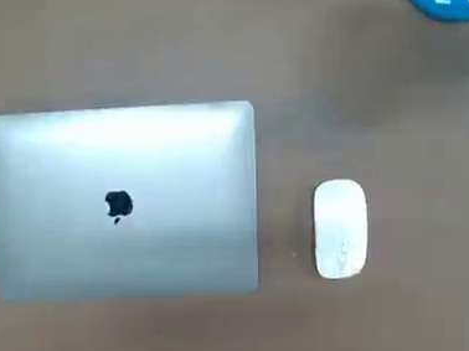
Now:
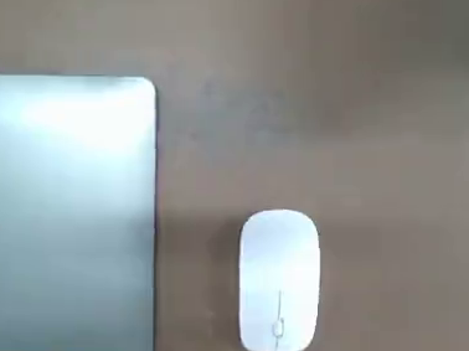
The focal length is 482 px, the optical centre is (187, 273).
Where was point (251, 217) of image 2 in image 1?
[320, 185]
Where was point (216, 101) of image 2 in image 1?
[291, 112]
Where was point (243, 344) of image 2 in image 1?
[318, 272]
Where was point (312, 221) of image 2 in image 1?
[358, 185]
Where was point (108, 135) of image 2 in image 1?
[223, 140]
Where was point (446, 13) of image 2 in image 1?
[435, 43]
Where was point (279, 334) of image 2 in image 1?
[343, 263]
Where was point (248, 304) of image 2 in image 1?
[322, 243]
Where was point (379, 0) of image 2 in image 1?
[392, 39]
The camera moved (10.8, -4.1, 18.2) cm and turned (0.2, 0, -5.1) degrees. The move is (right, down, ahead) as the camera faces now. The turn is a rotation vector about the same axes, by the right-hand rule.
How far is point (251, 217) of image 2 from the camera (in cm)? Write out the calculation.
Match in image 1: (320, 185)
Lens distortion: small
With the camera's turn undone = (320, 185) rotated by (-0.2, 0, 5.1) degrees = (327, 199)
Shift in x = 327 - 251 = 76 px
Pixels from centre = 327 - 187 = 140 px
Depth = (focal length * move right - pixels from centre * move ahead) / shift = (482 * 10.8 - 140 * 18.2) / 76 = (5205.6 - 2548) / 76 = 2657.6 / 76 = 35.0 cm
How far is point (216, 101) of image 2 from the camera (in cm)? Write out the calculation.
Match in image 1: (291, 112)
Lens distortion: small
With the camera's turn undone = (291, 112) rotated by (-0.2, 0, 5.1) degrees = (305, 124)
Shift in x = 305 - 216 = 89 px
Pixels from centre = 305 - 187 = 118 px
Depth = (focal length * move right - pixels from centre * move ahead) / shift = (482 * 10.8 - 118 * 18.2) / 89 = (5205.6 - 2147.6) / 89 = 3058 / 89 = 34.4 cm
